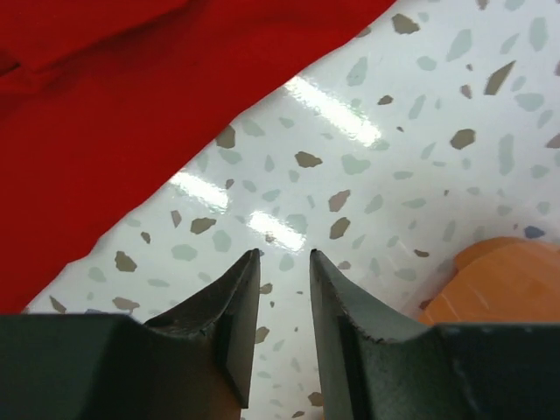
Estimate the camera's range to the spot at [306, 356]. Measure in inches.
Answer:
12.4 in
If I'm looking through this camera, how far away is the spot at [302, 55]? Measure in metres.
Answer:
0.220 m
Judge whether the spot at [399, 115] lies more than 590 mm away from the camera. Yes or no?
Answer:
no
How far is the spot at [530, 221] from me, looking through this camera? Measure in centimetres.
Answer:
28.4 cm
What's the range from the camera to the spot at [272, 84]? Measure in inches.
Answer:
8.9 in
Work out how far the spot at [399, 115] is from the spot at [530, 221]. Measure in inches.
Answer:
5.9 in
